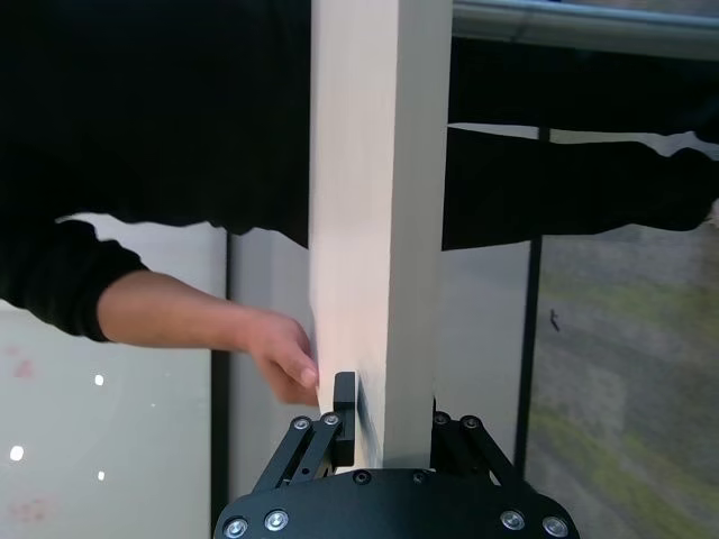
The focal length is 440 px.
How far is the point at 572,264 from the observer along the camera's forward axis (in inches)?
50.74

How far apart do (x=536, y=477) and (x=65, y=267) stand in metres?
1.501

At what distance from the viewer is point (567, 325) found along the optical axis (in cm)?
130.3

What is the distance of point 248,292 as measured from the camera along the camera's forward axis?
130.7 centimetres

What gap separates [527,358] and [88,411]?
1.376 metres

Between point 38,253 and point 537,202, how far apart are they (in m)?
0.693

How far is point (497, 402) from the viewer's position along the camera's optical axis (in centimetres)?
150.0

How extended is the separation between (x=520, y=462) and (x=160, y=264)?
1347 millimetres

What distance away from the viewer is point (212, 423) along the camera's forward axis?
1.323m

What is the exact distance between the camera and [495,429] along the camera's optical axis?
1511mm

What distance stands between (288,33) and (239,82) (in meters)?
0.079

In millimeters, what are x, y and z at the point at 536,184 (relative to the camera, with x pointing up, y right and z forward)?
(142, 289, 697)

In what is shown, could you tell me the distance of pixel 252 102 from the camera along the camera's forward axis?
20.20 inches

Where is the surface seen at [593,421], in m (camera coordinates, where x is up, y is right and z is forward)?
(-0.401, 0.650, 1.187)

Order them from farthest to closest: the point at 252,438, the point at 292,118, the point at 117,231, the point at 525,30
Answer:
the point at 252,438 → the point at 117,231 → the point at 292,118 → the point at 525,30

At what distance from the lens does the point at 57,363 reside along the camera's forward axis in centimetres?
123.4

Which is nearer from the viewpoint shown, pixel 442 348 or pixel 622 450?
pixel 622 450

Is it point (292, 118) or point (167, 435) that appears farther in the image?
point (167, 435)

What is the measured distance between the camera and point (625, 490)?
1070mm

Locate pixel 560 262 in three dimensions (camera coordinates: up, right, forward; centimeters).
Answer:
(3.6, 62.9, 134.3)

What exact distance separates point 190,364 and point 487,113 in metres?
1.062

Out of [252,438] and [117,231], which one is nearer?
[117,231]

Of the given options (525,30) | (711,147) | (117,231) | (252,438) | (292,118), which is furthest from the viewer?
(252,438)
